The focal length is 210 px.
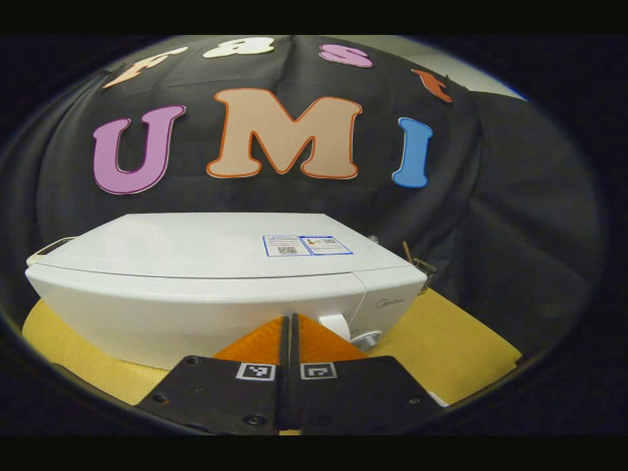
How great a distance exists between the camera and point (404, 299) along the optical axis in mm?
186

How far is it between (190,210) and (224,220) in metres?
0.205

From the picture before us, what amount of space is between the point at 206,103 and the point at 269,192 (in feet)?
0.935

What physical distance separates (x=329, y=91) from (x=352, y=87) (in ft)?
0.253

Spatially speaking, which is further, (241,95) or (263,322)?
(241,95)

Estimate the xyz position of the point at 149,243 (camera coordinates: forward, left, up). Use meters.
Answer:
(0.168, 0.170, -0.008)

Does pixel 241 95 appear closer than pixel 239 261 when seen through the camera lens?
No

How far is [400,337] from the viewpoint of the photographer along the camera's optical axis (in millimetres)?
351

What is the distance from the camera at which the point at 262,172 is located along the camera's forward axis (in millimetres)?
433

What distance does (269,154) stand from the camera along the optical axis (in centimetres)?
41.9

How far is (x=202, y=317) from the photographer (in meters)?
0.116

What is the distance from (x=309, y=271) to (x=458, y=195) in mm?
788

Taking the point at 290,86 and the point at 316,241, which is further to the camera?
the point at 290,86

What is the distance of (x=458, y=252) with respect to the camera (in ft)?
2.421

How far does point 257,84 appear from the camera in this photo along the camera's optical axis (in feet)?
1.106

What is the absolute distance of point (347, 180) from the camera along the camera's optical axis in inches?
19.71

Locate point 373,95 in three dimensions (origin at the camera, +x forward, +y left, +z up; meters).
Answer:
(0.431, -0.176, 0.432)
